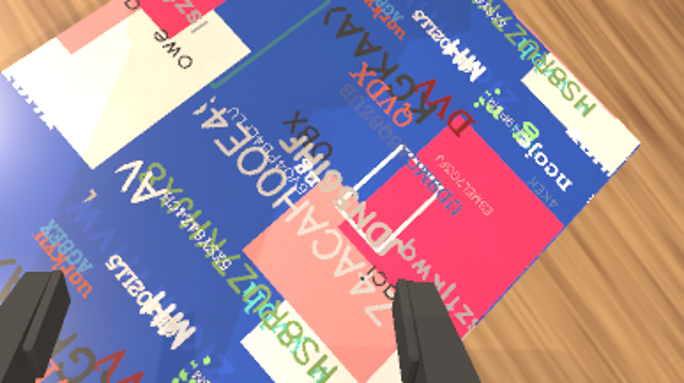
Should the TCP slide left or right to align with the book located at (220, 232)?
Left
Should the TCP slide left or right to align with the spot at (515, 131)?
Right
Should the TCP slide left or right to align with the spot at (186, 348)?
Left
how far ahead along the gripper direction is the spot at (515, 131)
About 0.122 metres
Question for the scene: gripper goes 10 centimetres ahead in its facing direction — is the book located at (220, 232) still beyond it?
No
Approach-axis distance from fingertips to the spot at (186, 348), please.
About 0.043 metres
